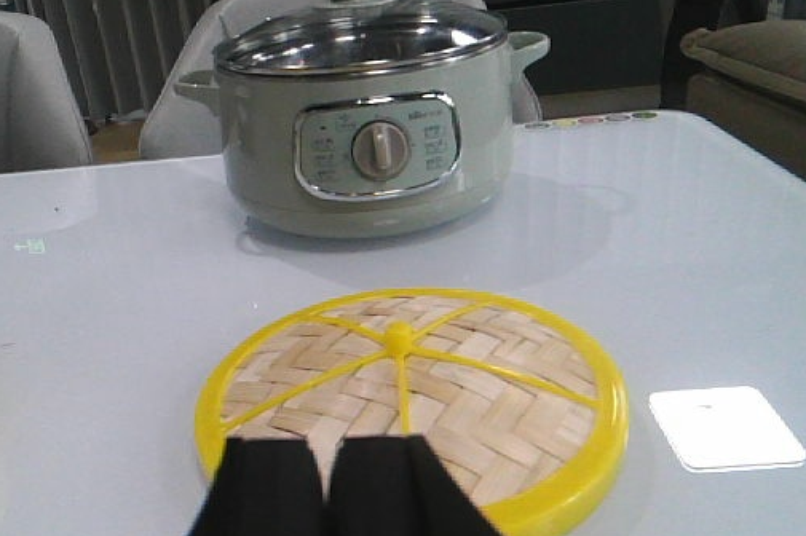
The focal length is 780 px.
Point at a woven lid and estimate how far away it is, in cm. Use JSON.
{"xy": [511, 393], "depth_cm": 37.7}
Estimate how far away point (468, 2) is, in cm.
96.1
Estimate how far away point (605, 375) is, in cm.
40.0
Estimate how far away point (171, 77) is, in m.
0.994
